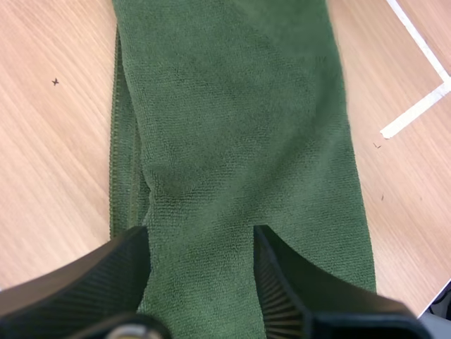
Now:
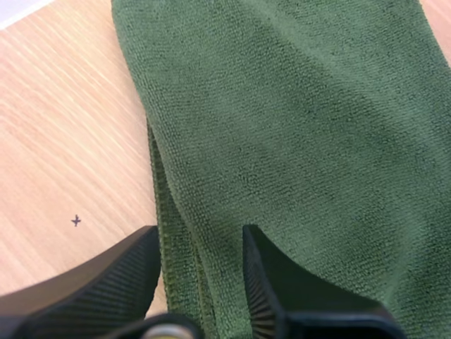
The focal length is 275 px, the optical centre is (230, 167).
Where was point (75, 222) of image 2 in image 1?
[54, 82]
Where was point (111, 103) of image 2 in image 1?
[93, 10]
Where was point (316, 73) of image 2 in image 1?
[241, 19]
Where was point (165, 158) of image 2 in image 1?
[125, 49]
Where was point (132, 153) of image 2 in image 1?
[103, 47]
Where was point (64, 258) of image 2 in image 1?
[43, 103]
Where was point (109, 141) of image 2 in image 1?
[87, 35]
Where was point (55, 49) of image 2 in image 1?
out of view
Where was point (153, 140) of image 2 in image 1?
[119, 39]
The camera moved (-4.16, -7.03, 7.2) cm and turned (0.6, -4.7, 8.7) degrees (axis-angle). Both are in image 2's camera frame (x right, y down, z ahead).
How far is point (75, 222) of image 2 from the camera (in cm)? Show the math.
In image 1: (54, 82)
Lens distortion: small
Corrected for the turn = (54, 82) rotated by (-0.6, 4.7, -8.7) degrees = (75, 114)
Shift in y = 114 - 222 = -108 px
Pixels from centre = 114 - 167 = -53 px
Depth = (focal length * move down - pixels from centre * move ahead) / shift = (275 * (-7.03) - (-53) * 7.2) / (-108) = (-1933.25 - (-381.6)) / (-108) = -1551.65 / (-108) = 14.4 cm
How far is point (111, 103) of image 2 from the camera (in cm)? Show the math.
In image 1: (93, 10)
Lens distortion: small
Corrected for the turn = (93, 10) rotated by (-0.6, 4.7, -8.7) degrees = (100, 40)
Shift in y = 40 - 103 = -63 px
Pixels from centre = 40 - 167 = -127 px
Depth = (focal length * move down - pixels from centre * move ahead) / shift = (275 * (-7.03) - (-127) * 7.2) / (-63) = (-1933.25 - (-914.4)) / (-63) = -1018.85 / (-63) = 16.2 cm
